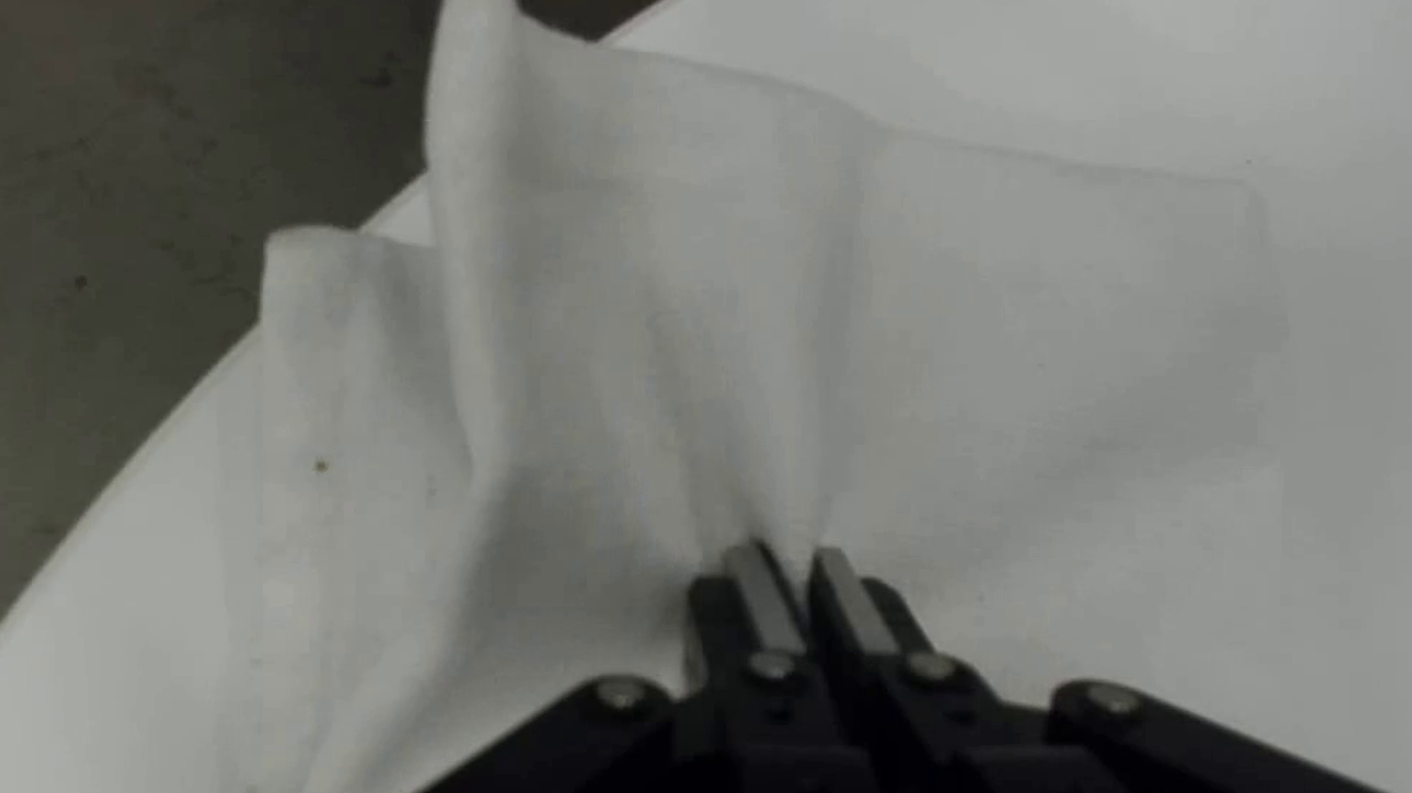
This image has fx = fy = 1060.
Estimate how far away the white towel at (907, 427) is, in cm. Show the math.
Physical span ≈ 17.5 cm
Opposite edges: (263, 438), (1276, 422)
Span in the image = √((1276 - 263)² + (438 - 422)²) = 1013 px
Distance = focal length × physical span / span in the image = 1060 × 17.5 / 1013 = 18.3 cm
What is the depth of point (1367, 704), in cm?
18.8
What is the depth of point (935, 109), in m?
0.20
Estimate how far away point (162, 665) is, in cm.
19.9
